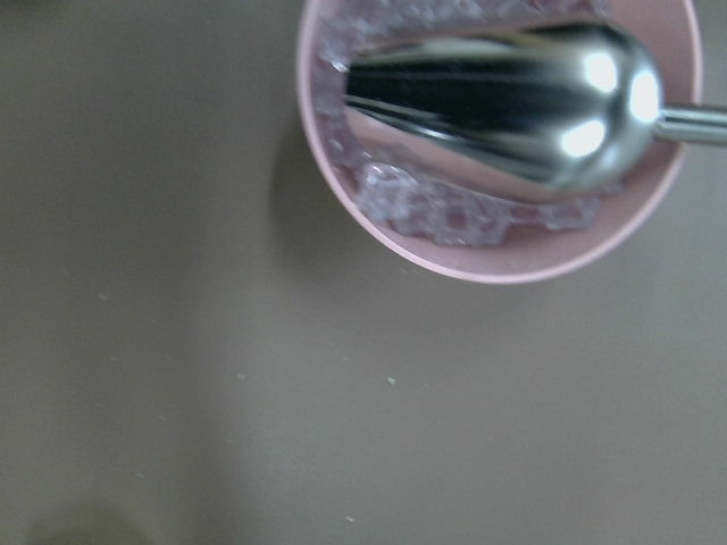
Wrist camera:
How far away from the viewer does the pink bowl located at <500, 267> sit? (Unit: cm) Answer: I'd say 26.7 cm.
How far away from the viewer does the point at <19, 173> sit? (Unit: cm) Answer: I'd say 30.3 cm.
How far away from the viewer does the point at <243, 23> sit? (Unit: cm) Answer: I'd say 31.4 cm.
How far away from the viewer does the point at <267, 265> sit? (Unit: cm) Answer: I'd say 32.8 cm.
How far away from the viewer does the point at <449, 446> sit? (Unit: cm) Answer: I'd say 35.7 cm.
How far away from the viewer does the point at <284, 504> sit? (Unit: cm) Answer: I'd say 34.3 cm.
